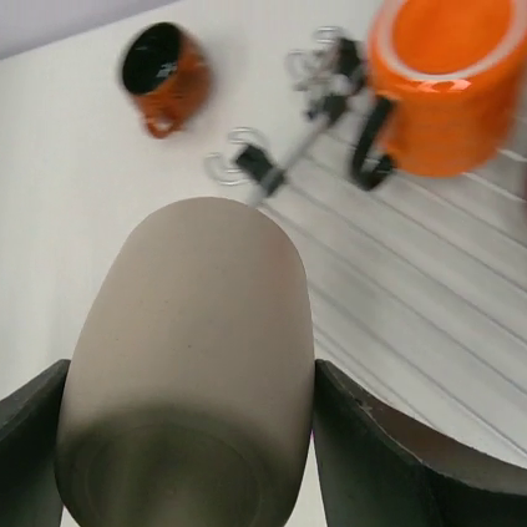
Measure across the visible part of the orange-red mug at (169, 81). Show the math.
Physical size ≈ 8.9 cm
Opposite edges: (142, 32), (189, 116)
Size in the image = sqrt((189 - 142)^2 + (116 - 32)^2) = 96 px
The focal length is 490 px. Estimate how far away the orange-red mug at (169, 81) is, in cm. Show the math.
Distance = focal length * physical size / size in the image = 490 * 8.9 / 96 = 45.4 cm
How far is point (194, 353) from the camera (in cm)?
10.3
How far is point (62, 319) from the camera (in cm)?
49.1
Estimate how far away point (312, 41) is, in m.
0.431
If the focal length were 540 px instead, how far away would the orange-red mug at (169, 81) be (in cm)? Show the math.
Distance = focal length * physical size / size in the image = 540 * 8.9 / 96 = 50.1 cm
